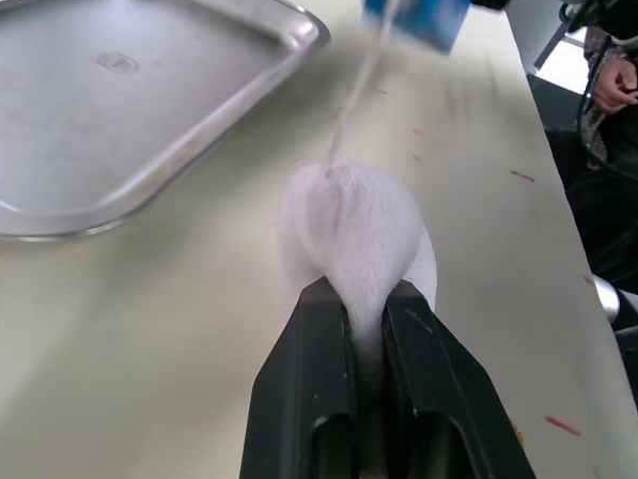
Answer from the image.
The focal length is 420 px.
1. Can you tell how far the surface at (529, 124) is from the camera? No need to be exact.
Close to 38cm.
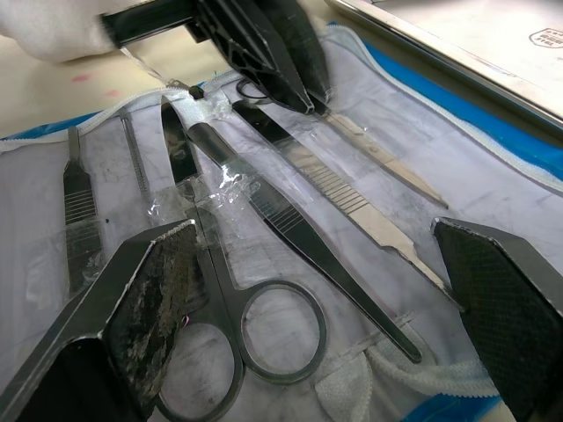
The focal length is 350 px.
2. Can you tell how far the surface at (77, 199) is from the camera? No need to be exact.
Close to 12cm.
